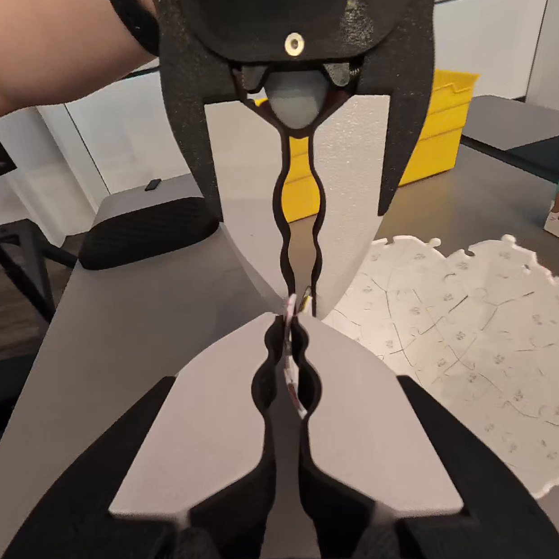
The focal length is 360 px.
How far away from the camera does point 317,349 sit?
104 mm

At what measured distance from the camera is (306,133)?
0.178m

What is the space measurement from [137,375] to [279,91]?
0.238 metres

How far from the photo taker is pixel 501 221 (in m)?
0.381

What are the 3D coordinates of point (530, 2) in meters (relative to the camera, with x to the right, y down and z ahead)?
(1.753, -1.879, 2.825)

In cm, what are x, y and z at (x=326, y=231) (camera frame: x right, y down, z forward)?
(1.9, -1.8, 15.1)

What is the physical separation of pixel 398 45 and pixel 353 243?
6.5cm

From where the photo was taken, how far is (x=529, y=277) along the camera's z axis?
0.162 meters

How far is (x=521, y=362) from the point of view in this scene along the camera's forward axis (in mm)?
164

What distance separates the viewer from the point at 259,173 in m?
0.145

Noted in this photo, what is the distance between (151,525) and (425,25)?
157mm

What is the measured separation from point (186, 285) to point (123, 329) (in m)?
0.079

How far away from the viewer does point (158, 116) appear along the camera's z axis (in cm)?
263.7

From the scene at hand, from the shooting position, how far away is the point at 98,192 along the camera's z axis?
2.594 metres

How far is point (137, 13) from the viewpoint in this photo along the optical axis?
0.752ft

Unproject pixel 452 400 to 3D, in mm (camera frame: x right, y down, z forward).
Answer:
(98, 70, 194)
